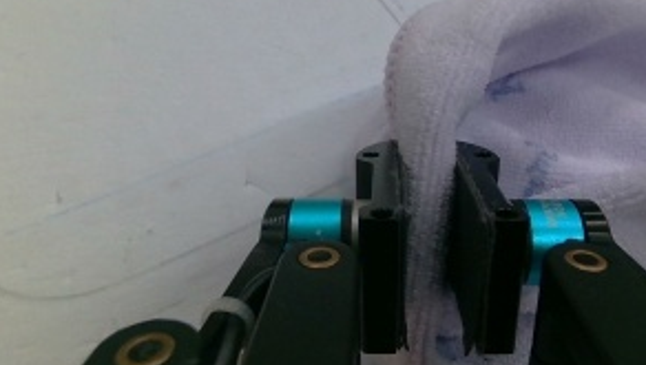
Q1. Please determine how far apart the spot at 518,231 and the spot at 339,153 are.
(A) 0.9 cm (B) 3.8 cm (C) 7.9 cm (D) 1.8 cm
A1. C

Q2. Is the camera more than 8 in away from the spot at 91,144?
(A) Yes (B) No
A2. B

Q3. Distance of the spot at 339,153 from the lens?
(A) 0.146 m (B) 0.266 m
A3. A

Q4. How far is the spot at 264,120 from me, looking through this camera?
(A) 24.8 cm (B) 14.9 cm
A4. B

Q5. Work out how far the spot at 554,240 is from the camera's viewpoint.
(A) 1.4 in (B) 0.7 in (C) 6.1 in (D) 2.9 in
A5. D

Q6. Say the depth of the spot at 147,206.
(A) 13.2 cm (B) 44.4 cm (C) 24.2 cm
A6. A

